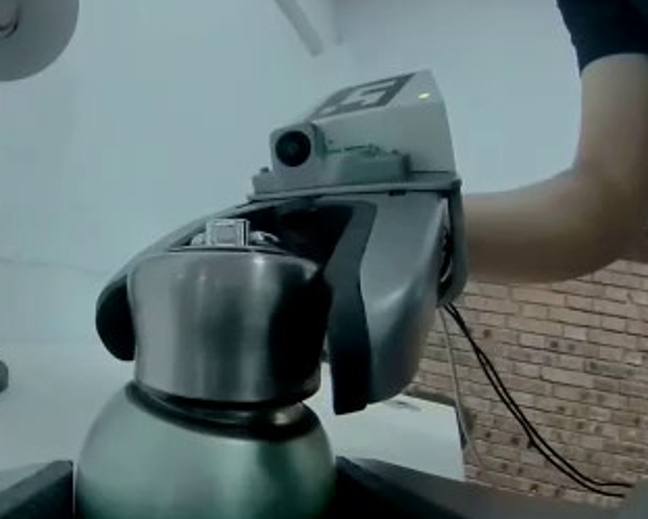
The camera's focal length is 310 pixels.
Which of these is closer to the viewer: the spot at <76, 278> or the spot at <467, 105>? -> the spot at <76, 278>
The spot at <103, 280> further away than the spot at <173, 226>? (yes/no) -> no
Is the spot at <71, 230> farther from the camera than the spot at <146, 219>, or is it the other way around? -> the spot at <146, 219>
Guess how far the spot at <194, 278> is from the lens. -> 70 mm
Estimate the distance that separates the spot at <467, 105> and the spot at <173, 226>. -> 1450 mm
